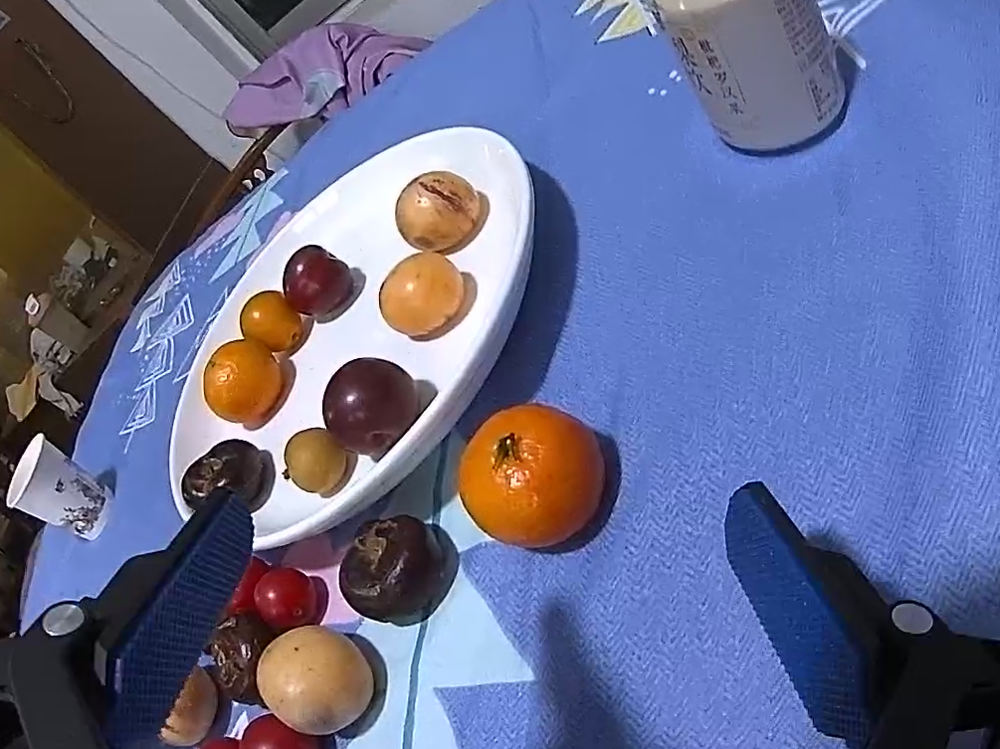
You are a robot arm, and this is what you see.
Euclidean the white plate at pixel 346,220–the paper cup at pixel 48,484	32.8 centimeters.
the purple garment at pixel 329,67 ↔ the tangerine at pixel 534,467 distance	105.0 centimeters.
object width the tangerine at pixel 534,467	4.3 centimeters.
